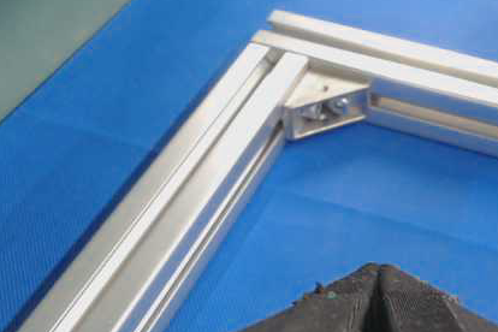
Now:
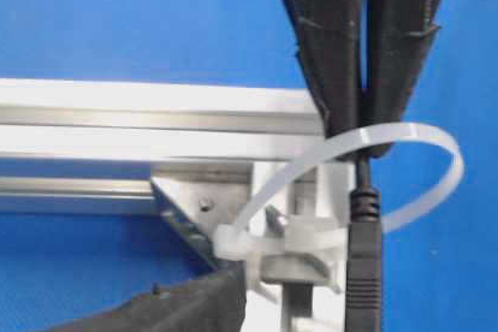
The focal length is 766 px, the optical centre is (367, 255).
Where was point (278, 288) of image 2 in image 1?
out of view
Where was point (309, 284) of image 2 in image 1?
out of view
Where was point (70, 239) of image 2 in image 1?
out of view
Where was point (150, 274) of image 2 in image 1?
out of view
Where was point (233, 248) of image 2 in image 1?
out of view
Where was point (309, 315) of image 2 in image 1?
out of view
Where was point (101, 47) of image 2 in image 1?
out of view
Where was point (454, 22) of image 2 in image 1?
out of view
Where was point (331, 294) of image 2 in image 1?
out of view
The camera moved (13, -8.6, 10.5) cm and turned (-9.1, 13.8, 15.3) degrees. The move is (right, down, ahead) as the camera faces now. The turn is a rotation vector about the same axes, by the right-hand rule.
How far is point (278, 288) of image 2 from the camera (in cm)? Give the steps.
In image 1: out of view, so can't triangulate
Estimated depth: about 19.7 cm
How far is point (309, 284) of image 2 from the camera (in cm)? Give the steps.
In image 1: out of view, so can't triangulate
Estimated depth: about 19.9 cm
